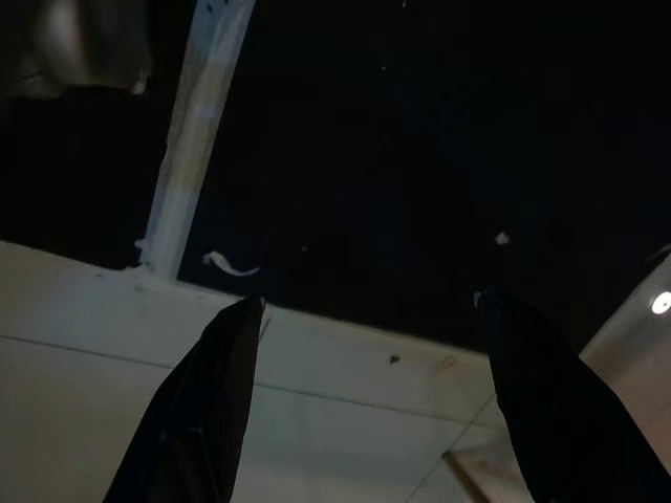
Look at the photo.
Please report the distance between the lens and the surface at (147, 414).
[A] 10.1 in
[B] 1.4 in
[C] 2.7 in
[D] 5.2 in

C

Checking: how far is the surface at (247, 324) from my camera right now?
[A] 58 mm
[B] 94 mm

B

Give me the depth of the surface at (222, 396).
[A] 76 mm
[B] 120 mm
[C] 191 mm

A

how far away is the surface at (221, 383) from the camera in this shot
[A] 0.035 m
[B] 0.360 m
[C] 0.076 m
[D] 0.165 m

C

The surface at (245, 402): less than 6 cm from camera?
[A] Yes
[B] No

B

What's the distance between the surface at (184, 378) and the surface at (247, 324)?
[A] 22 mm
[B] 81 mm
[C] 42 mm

A

